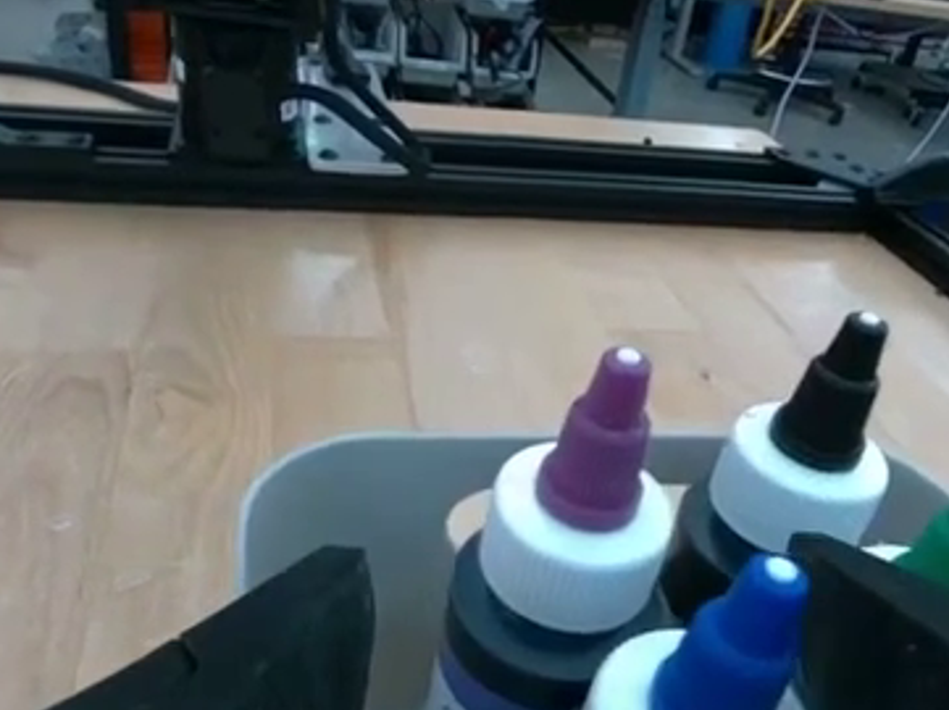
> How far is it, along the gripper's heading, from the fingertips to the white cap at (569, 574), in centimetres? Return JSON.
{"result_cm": 0.7}
